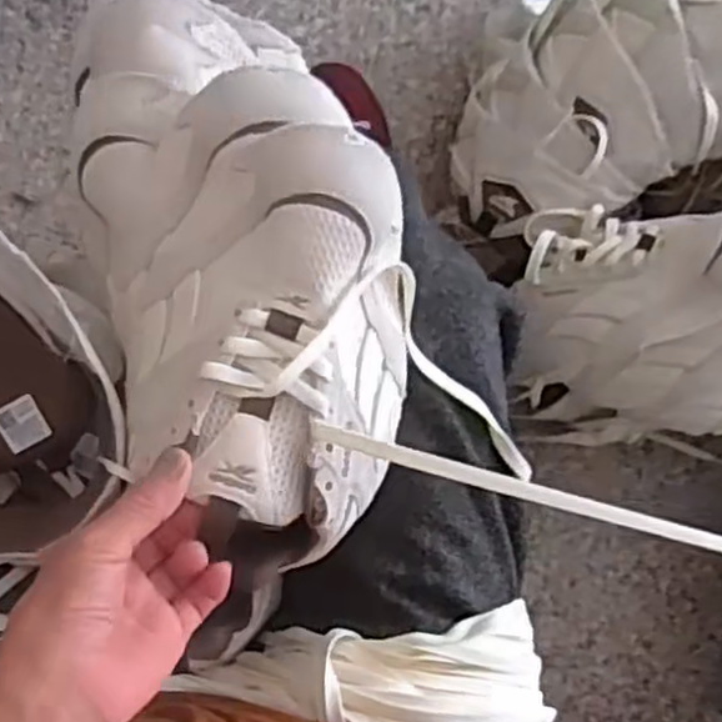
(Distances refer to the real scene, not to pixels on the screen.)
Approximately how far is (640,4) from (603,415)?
318 mm

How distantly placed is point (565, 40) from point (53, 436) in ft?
1.608

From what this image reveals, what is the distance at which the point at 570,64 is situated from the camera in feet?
2.408

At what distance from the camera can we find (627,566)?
939 mm

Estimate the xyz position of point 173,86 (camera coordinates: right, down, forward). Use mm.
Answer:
(-96, -133, 462)

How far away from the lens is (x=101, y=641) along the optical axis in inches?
13.45

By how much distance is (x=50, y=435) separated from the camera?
18.64 inches

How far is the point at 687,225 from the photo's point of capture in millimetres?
704

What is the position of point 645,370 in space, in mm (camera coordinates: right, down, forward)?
(198, 14, 713)

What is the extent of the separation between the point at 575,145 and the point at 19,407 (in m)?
0.453

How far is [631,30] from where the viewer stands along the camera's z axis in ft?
2.409

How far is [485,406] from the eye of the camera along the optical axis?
1.641 feet

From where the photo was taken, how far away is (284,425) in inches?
16.57

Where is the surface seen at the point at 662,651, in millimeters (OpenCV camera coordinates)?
(290, 292, 923)

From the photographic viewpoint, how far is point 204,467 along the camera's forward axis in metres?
0.409
